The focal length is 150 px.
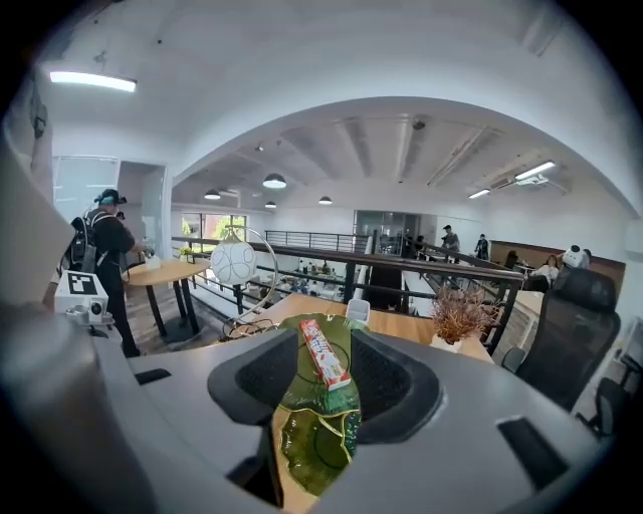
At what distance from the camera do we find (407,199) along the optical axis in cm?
475.8

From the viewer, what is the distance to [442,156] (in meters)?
2.977

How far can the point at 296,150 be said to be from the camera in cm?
362.0

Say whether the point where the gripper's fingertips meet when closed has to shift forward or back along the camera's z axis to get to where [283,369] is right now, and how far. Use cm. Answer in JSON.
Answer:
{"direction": "back", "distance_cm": 2.9}

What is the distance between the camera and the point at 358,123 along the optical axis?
2687mm

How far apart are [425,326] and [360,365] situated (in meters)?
0.723

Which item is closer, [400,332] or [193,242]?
[400,332]

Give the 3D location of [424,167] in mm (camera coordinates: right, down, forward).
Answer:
(3092, -2740, 3753)

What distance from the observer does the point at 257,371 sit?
57 mm

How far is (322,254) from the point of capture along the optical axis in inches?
44.54

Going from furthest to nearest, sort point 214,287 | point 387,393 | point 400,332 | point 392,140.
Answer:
point 392,140
point 214,287
point 400,332
point 387,393

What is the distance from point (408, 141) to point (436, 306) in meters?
4.030

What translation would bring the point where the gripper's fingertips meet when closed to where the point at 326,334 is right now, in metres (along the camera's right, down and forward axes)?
(0.011, 0.066, 0.110)

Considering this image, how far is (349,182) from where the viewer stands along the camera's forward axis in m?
5.259

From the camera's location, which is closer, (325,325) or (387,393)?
(387,393)

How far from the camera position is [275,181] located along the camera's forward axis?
9.980 ft

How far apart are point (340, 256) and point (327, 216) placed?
16.376 feet

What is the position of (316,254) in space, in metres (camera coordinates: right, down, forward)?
(-0.048, -0.016, 1.141)

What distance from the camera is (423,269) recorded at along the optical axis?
86.4cm

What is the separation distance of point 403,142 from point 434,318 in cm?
415.5

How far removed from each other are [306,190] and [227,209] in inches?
124.45

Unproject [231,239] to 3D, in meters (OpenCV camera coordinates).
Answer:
(-0.251, -0.047, 0.379)

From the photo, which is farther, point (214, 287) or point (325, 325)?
point (214, 287)

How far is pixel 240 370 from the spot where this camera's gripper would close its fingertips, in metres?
0.066

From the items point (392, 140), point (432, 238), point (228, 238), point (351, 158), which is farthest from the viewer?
point (432, 238)

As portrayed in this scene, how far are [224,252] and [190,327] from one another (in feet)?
6.087

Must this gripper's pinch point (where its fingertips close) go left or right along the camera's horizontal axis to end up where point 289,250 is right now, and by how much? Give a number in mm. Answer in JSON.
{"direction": "left", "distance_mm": 270}
